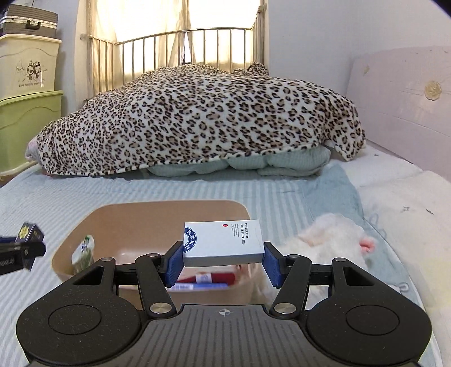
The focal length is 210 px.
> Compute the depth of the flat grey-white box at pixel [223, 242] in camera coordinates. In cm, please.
I'd say 13.2 centimetres.
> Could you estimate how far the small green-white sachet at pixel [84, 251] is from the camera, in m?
I'd estimate 0.281 metres.
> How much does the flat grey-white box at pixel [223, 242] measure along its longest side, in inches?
Roughly 2.0 inches at its longest.
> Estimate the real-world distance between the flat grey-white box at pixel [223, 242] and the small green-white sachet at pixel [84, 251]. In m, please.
Roughly 0.280 metres in a straight line.
